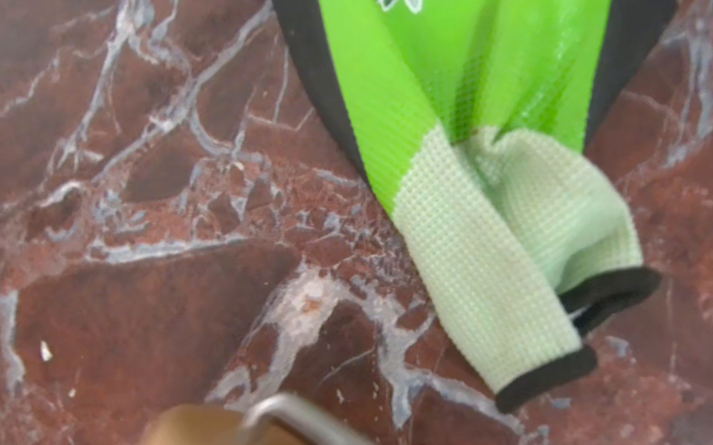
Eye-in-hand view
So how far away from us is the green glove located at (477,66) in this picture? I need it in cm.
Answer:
12.1 centimeters
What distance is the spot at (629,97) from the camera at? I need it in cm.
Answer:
12.7 centimeters
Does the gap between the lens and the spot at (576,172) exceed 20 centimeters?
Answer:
Nope
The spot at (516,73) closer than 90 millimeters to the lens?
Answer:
Nope
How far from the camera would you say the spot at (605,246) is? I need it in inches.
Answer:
4.1 inches
